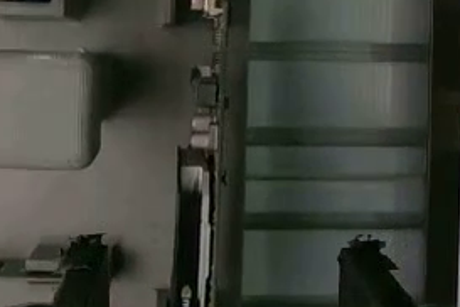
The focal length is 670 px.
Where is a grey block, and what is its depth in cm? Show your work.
Pixel: (41, 112)
Endpoints: (39, 51), (39, 169)
Apparent size = 169 - 51 = 118 px
Physical size: about 2.9 cm
Distance = focal length * physical size / apparent size = 670 * 2.9 / 118 = 16.5 cm
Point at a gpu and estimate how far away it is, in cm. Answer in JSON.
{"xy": [192, 280], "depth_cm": 22.9}
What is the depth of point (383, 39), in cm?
30.6
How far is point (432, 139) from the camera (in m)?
0.294
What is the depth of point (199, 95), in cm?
23.3
